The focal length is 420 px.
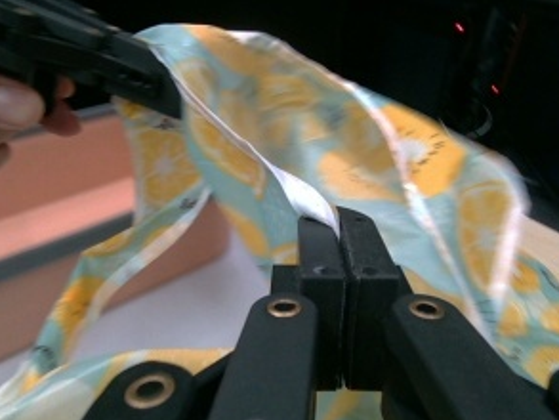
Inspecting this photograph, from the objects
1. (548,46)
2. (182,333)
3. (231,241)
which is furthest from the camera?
(548,46)

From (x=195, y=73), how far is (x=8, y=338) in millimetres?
243

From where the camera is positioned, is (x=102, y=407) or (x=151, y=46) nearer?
(x=102, y=407)

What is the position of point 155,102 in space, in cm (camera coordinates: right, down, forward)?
(-5.0, -4.3, 16.7)

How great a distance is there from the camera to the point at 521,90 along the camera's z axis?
1.446 meters

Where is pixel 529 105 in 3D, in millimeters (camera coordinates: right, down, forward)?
(897, -373, 1457)

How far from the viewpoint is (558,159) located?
1.480 m

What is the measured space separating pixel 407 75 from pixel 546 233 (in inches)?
51.61

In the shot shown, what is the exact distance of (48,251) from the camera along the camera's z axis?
10.48 inches

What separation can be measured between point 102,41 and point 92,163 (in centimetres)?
31.9

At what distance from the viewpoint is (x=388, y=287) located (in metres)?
0.076

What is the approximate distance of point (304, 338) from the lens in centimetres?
6.2

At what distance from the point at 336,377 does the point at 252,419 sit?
3.5 cm

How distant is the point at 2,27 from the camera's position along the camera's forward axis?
0.443 ft

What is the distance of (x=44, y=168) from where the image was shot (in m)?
0.418

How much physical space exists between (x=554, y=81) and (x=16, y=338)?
64.47 inches

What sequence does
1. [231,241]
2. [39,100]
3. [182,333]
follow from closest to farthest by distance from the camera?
[39,100] → [182,333] → [231,241]

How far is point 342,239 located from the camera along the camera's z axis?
0.305 ft

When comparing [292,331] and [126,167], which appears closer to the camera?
[292,331]

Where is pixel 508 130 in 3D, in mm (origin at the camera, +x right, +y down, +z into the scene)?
(866, -300, 1541)

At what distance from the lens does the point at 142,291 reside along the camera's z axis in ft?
1.107

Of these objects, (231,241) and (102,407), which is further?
(231,241)

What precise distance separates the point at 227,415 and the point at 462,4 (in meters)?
1.631
